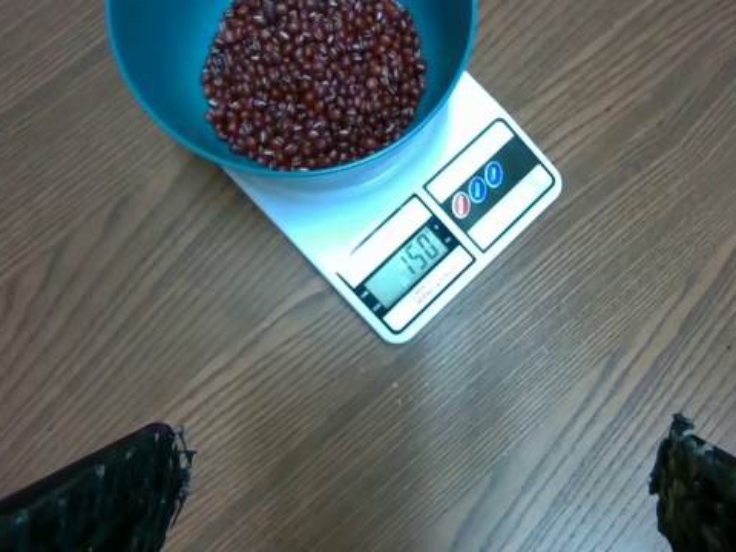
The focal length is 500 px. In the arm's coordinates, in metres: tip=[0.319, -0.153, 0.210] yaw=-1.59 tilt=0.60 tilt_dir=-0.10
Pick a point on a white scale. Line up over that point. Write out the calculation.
White scale: pixel (400, 230)
Where the gripper would land: (402, 381)
Gap right in the picture: about -0.003 m
Gap up in the picture: about 0.090 m
Picture right, in the arm's axes = (cos(yaw), sin(yaw)) = (cos(-1.59), sin(-1.59)) = (-0.019, -1.000)
Picture up, in the arm's axes = (-sin(yaw), cos(yaw)) = (1.000, -0.019)
Move = gap right * picture right + gap up * picture up = -0.003 * (-0.019, -1.000) + 0.090 * (1.000, -0.019) = (0.090, 0.001) m
New position = tip + move = (0.319, -0.153) + (0.090, 0.001) = (0.409, -0.152) m
Distance to move = sqrt(0.090^2 + 0.001^2) = 0.090 m
Lined up before moving (within 0.02 m)? 0.090 >= 0.02, so no
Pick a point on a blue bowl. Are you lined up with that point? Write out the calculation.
Blue bowl: pixel (163, 29)
Where the gripper would land: (402, 381)
Gap right in the picture: about -0.125 m
Gap up in the picture: about 0.178 m
Picture right, in the arm's axes = (cos(yaw), sin(yaw)) = (cos(-1.59), sin(-1.59)) = (-0.019, -1.000)
Picture up, in the arm's axes = (-sin(yaw), cos(yaw)) = (1.000, -0.019)
Move = gap right * picture right + gap up * picture up = -0.125 * (-0.019, -1.000) + 0.178 * (1.000, -0.019) = (0.180, 0.122) m
New position = tip + move = (0.319, -0.153) + (0.180, 0.122) = (0.499, -0.031) m
Distance to move = sqrt(0.180^2 + 0.122^2) = 0.217 m
Lined up (within 0.02 m)? 0.217 >= 0.02, so no
